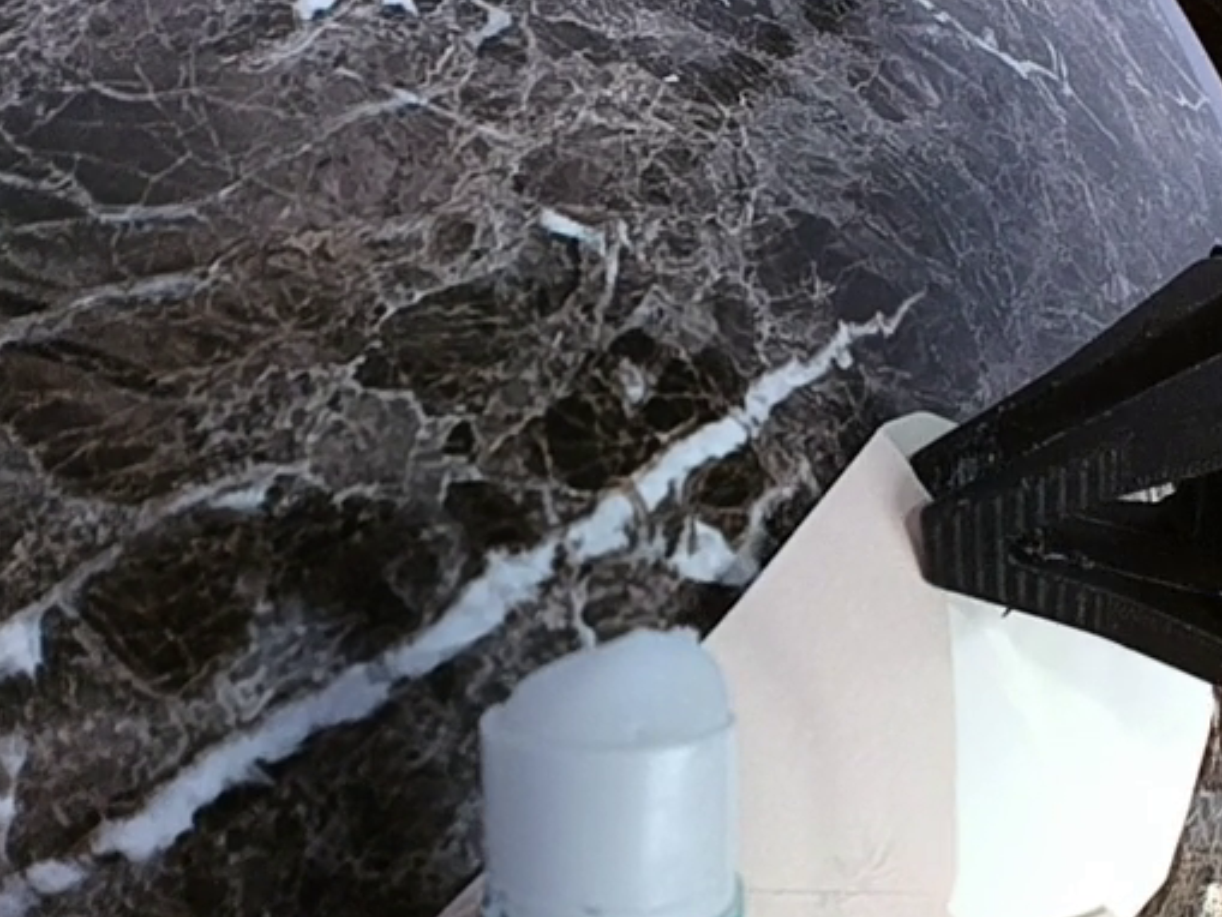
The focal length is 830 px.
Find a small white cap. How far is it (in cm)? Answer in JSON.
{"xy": [606, 757], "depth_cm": 5.8}
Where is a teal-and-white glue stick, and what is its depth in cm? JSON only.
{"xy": [611, 913], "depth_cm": 5.7}
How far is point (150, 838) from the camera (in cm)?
7.8
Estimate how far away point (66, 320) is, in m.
0.080
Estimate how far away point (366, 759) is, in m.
0.092
